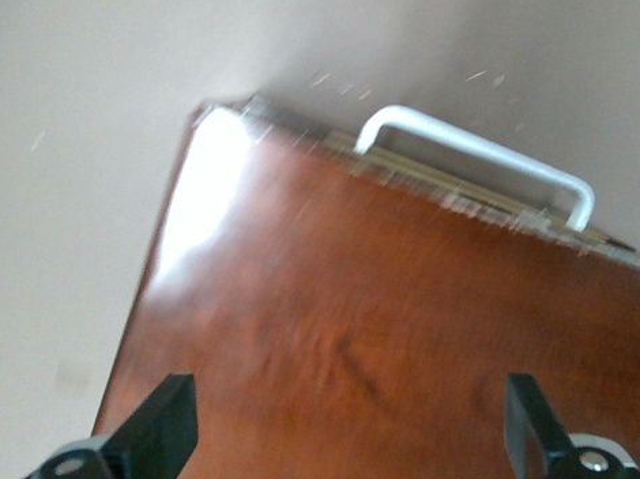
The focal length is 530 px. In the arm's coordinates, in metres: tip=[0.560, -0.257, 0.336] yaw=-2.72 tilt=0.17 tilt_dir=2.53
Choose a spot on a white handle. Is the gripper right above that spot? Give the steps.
White handle: at (398, 116)
Going straight down, the gripper lands at: (342, 253)
Gap right in the image ≈ 0.039 m
Gap up in the image ≈ 0.070 m
Image right, in the arm's axes = (cos(yaw), sin(yaw)) = (cos(-2.72), sin(-2.72)) = (-0.912, -0.409)
Image up, in the arm's axes = (-sin(yaw), cos(yaw)) = (0.409, -0.912)
Move = gap right · image right + gap up · image up = 0.039 · (-0.912, -0.409) + 0.070 · (0.409, -0.912) = (-0.007, -0.080) m
Target = tip + move = (0.560, -0.257) + (-0.007, -0.080) = (0.553, -0.337) m
Distance to move = √((-0.007)² + (-0.080)²) = 0.080 m
Lined up (within 0.02 m)? 0.080 ≥ 0.02, so no
